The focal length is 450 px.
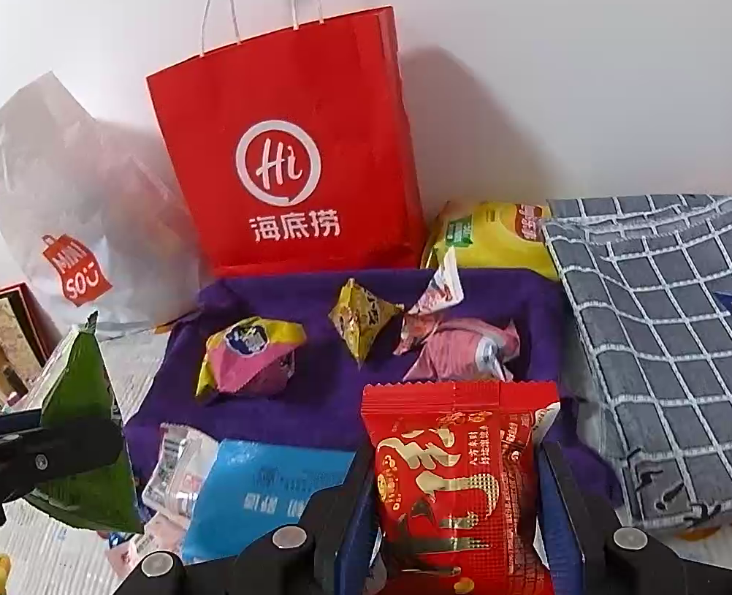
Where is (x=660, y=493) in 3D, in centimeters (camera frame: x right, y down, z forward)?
(16.3, 11.1, 19.7)

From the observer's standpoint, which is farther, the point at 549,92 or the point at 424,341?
the point at 549,92

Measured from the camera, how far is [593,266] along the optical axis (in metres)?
0.341

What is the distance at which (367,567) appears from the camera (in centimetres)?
8.4

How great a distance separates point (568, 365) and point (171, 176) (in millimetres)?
505

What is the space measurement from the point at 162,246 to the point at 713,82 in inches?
25.25

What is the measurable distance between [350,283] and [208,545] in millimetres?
222

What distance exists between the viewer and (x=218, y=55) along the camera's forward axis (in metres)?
0.333

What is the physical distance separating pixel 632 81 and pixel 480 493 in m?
0.481

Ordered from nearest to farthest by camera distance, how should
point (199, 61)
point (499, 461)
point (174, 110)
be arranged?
point (499, 461) < point (199, 61) < point (174, 110)

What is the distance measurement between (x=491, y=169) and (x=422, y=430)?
1.433 feet

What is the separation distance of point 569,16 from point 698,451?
0.420 metres

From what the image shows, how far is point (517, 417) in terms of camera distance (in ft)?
0.344

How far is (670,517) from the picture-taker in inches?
7.32

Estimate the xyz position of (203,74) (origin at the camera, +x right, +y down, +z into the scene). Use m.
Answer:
(-0.151, -0.194, 0.345)

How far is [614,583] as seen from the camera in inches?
2.21

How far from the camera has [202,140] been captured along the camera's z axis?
387 millimetres

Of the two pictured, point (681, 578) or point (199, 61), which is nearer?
point (681, 578)

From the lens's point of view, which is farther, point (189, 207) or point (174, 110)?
point (189, 207)

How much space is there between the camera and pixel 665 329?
306mm

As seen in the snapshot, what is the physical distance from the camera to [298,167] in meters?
0.389

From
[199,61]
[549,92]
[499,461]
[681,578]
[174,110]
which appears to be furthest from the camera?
[549,92]

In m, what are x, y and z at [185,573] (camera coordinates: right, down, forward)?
(-0.038, 0.050, 0.070)
